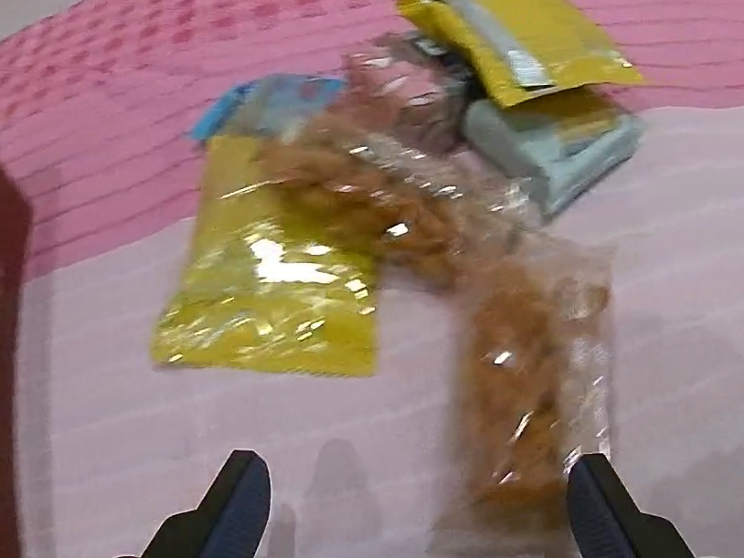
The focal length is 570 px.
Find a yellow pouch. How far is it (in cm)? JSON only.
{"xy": [268, 294], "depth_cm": 17.4}
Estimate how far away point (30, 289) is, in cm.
19.9
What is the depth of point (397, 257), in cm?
17.6
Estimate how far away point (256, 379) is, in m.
0.170
